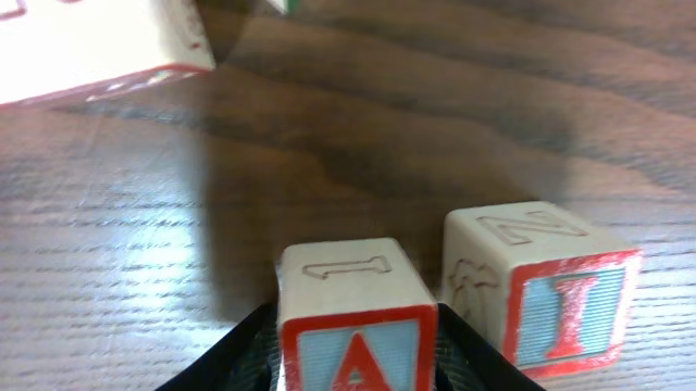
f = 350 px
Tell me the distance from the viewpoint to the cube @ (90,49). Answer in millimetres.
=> 44 mm
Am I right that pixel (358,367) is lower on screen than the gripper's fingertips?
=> yes
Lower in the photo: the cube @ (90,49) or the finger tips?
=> the finger tips
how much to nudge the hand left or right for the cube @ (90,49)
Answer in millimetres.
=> left by 32 mm
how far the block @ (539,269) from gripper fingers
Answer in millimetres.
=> 50 mm
